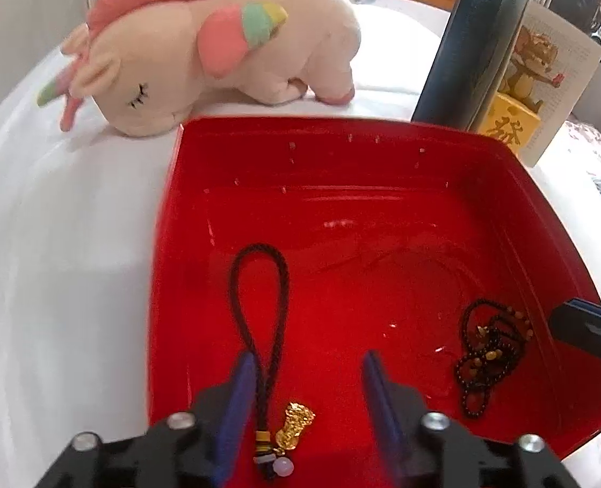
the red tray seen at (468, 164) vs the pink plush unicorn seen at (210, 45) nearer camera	pink plush unicorn
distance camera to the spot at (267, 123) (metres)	0.206
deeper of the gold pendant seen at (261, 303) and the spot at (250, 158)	spot at (250, 158)
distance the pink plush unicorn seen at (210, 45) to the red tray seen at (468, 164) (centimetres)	22.9
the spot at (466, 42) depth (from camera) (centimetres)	21.4
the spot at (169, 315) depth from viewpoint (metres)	0.139
